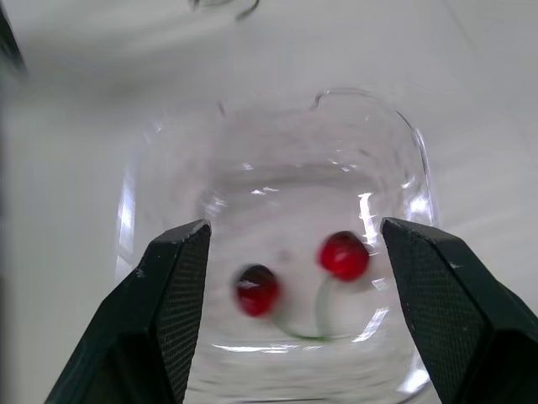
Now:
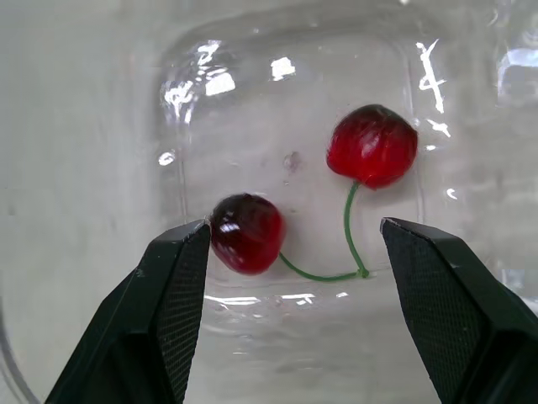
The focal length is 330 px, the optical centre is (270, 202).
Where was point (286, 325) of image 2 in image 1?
[276, 376]
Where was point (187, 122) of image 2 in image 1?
hidden
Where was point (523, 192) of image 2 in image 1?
hidden
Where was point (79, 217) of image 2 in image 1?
hidden
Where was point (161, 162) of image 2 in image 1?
hidden
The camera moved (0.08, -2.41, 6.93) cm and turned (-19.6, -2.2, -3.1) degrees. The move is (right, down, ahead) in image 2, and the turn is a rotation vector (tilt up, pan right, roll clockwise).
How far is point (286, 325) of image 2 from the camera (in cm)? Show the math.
Same point in image 1: (276, 376)
Lens distortion: small
With the camera's turn undone = (276, 376) rotated by (19.6, 2.2, 3.1) degrees = (282, 250)
Shift in y = 250 - 325 = -75 px
Pixels from centre = 250 - 202 = 48 px
Depth = (focal length · move down - pixels from centre · move ahead) / shift = (330 · (-2.41) - 48 · 6.93) / (-75) = (-795.3 - 332.64) / (-75) = -1127.94 / (-75) = 15.0 cm
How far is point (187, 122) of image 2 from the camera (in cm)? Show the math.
Same point in image 1: hidden, so can't triangulate
Depth ≈ 15.9 cm
